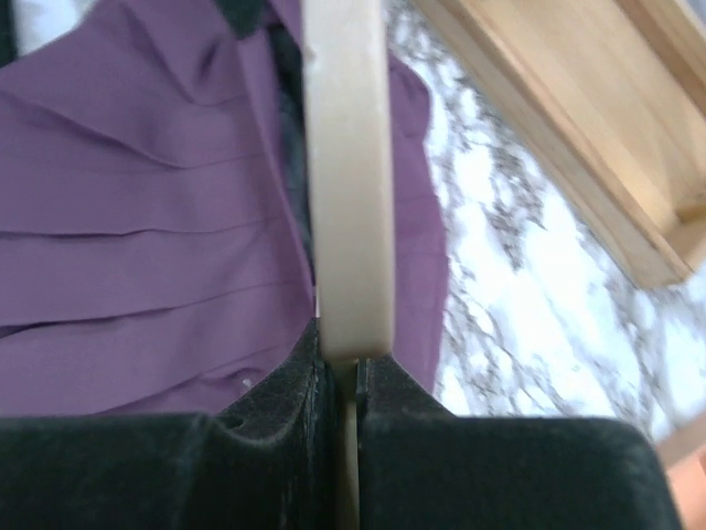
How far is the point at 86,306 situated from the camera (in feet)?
1.00

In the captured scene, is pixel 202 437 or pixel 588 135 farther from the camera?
pixel 588 135

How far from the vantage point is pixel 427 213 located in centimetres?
35.7

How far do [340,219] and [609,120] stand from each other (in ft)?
1.67

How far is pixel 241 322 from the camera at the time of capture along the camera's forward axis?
31.5 cm

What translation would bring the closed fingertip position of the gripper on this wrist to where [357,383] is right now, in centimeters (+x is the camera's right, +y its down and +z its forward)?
(0.2, 0.4, -5.4)

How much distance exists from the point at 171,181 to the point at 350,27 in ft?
0.97

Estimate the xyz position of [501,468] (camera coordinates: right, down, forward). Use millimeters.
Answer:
(10, 13, 31)

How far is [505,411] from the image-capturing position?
41.1cm

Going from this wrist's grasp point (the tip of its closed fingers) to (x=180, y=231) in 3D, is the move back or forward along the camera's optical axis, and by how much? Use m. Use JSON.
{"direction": "forward", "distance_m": 0.177}

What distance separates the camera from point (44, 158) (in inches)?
12.81

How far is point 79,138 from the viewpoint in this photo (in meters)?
0.33

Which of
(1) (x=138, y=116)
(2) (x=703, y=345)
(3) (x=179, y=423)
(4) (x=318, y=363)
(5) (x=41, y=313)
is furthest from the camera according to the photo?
(2) (x=703, y=345)

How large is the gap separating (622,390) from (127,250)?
1.452 ft

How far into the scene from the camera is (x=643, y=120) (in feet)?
1.65

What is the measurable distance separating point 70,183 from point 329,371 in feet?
0.99

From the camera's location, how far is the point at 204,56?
358 millimetres

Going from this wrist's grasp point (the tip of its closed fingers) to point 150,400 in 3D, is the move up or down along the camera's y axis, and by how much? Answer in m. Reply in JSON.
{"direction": "down", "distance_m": 0.067}

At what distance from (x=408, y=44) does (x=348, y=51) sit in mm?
413

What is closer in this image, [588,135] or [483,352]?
[483,352]

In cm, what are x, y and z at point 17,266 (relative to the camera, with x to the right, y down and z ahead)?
(-21.4, 0.1, 30.9)

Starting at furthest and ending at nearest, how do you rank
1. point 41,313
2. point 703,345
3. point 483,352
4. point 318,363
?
point 703,345
point 483,352
point 41,313
point 318,363

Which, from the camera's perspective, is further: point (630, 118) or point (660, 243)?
point (630, 118)

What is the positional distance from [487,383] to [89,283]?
12.43 inches

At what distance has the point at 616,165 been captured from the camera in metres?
0.48

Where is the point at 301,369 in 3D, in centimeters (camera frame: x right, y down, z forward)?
(-1.1, 2.2, 10.0)

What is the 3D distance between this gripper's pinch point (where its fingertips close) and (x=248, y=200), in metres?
0.21
